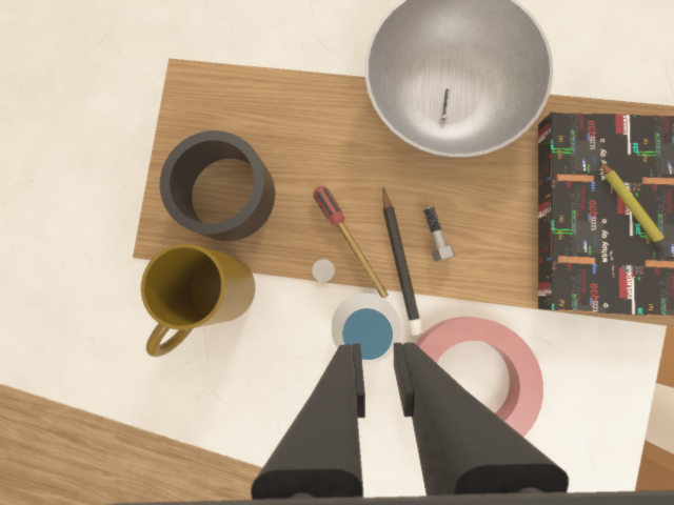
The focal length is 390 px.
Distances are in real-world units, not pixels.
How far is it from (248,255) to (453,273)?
200mm

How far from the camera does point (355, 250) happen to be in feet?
1.226

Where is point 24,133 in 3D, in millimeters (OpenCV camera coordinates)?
(-330, -126, 417)

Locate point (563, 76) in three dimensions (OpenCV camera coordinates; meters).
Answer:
(0.227, -0.177, 0.395)

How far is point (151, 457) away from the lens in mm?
1039

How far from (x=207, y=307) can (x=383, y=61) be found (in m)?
0.292

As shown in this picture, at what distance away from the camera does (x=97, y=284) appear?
15.57 inches

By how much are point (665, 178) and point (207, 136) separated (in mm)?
409

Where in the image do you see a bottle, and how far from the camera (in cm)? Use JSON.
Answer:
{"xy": [367, 326], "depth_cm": 23.5}

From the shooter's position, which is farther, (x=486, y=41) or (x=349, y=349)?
(x=486, y=41)

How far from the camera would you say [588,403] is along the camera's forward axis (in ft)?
1.183

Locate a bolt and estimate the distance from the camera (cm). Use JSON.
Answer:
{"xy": [438, 237], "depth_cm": 36.7}

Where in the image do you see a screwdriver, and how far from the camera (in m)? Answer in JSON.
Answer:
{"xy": [338, 221], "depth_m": 0.375}

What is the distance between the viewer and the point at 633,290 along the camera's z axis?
13.44 inches

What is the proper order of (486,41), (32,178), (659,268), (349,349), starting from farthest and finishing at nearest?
(32,178) > (486,41) > (659,268) > (349,349)

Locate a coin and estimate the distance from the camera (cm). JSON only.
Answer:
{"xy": [323, 270], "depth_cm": 38.2}

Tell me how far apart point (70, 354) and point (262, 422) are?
0.203m

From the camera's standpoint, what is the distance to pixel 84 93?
419mm

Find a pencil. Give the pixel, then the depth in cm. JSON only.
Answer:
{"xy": [401, 266], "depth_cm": 37.1}

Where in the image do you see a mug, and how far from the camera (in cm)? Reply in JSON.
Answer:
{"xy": [193, 293], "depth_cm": 38.4}

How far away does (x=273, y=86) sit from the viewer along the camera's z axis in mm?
408

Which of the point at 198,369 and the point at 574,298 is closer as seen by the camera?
the point at 574,298

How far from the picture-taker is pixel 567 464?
35.6 cm
